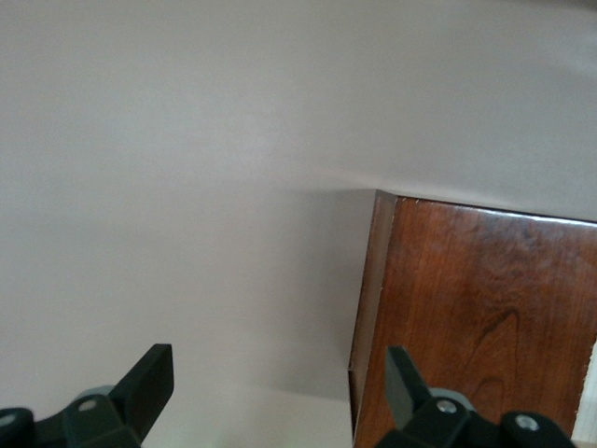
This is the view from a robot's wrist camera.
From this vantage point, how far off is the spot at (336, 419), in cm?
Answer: ~69.7 centimeters
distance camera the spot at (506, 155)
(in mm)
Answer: ~602 millimeters
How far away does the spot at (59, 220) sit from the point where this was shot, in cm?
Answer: ~69.2 centimeters
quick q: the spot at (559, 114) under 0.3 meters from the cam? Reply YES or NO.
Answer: NO
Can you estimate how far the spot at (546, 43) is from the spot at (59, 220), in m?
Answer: ~0.913 meters
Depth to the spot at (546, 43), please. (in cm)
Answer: ~57.5 centimeters
